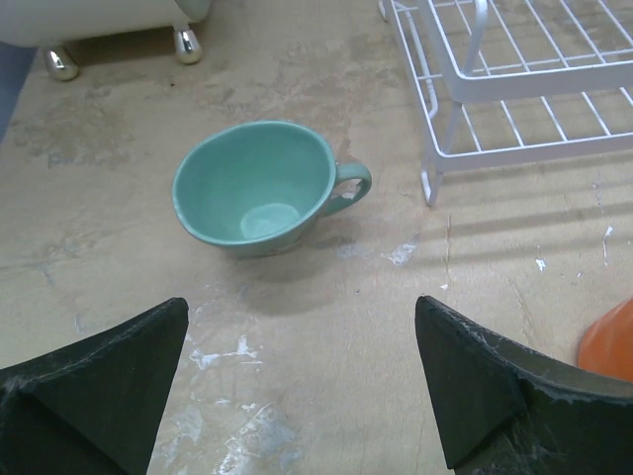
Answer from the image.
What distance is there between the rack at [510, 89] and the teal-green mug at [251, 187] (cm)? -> Roughly 16.7 cm.
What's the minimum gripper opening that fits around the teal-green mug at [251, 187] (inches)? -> Around 3.7 in, I'd say.
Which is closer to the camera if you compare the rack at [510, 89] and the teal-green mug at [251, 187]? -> The rack, I think.
